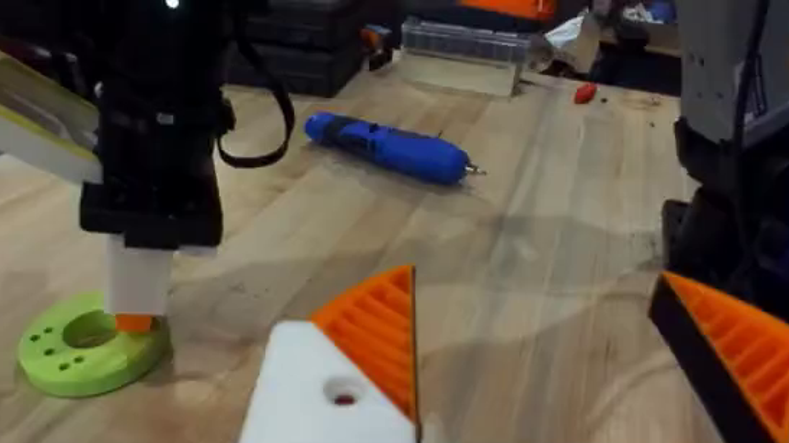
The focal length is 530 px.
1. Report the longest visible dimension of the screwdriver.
~21.5 cm.
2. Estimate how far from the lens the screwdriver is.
~56.7 cm.
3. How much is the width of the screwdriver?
~4.3 cm.
